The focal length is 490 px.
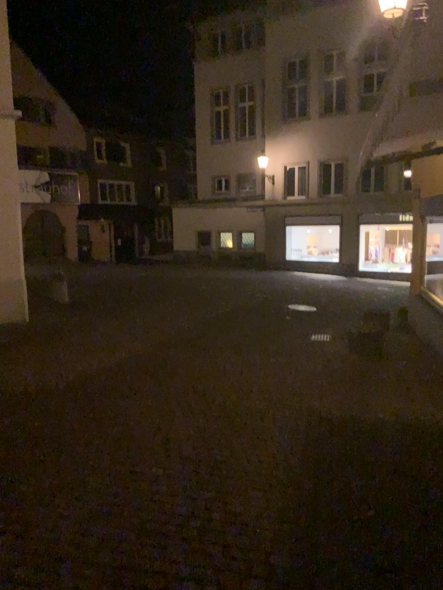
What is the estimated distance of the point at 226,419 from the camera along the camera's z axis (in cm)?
437

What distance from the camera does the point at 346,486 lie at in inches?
129

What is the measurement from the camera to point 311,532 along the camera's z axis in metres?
2.73

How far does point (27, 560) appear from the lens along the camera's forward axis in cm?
234

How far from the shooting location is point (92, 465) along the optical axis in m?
3.36

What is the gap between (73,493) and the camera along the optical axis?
9.73 ft

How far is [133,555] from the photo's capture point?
7.97 feet

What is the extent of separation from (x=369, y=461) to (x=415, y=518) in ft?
2.73

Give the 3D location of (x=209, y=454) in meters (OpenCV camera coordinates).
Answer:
(-0.08, 1.24, 3.68)

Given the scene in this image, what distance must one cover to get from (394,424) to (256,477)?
1638 millimetres

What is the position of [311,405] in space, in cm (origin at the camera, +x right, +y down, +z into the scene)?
(88, 113, 476)

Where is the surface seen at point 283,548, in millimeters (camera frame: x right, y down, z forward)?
(331, 1361, 2572)

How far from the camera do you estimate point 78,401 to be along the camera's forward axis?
4.64 m

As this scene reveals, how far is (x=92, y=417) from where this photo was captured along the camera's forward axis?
4262mm
